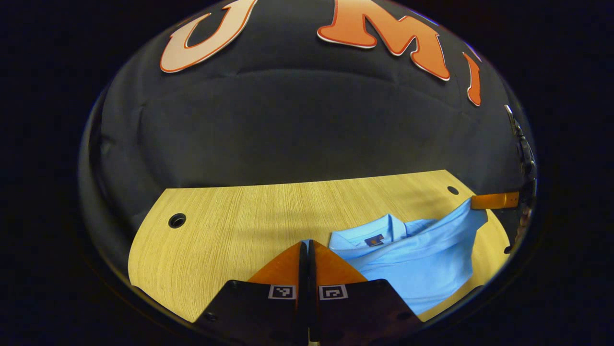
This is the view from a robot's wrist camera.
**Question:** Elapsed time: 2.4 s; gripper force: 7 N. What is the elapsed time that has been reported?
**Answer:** 2.4 s

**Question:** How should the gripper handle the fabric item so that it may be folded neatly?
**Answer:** Grasp it gently by an edge, lift it slowly, and smooth out the wrinkles before folding.

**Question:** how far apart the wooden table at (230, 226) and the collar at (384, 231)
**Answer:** 31.5 centimeters

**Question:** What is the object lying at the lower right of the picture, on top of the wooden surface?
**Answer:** A light blue polo shirt

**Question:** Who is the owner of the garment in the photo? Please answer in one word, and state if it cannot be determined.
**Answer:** Unknown

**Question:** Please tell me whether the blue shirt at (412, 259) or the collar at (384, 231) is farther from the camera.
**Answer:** The collar

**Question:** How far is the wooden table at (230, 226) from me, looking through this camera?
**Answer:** 27.6 centimeters

